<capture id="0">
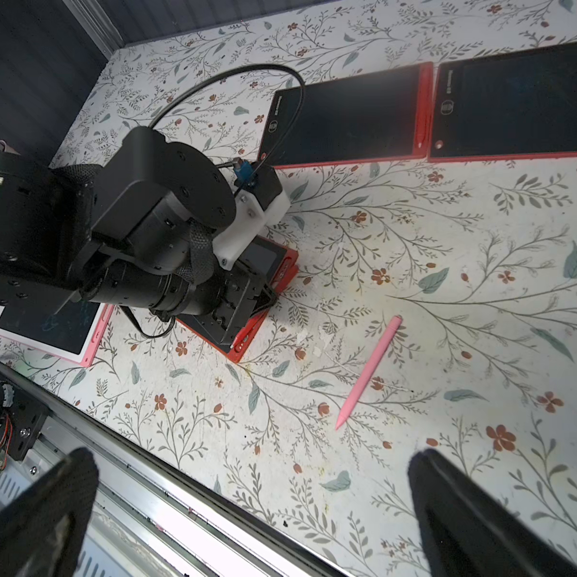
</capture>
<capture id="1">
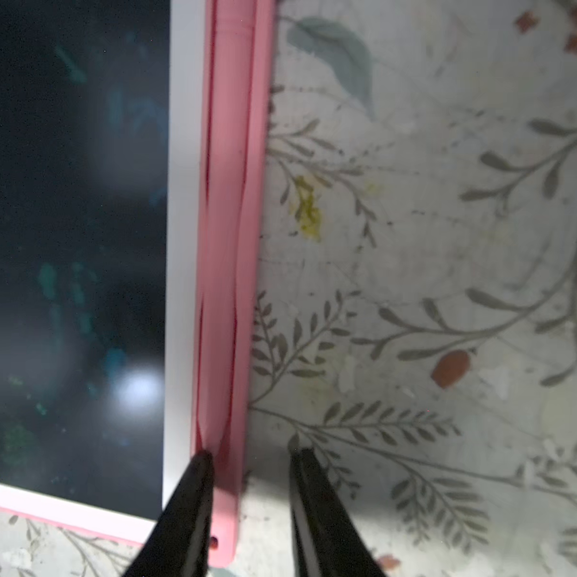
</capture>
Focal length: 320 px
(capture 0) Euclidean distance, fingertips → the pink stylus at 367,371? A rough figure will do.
25 cm
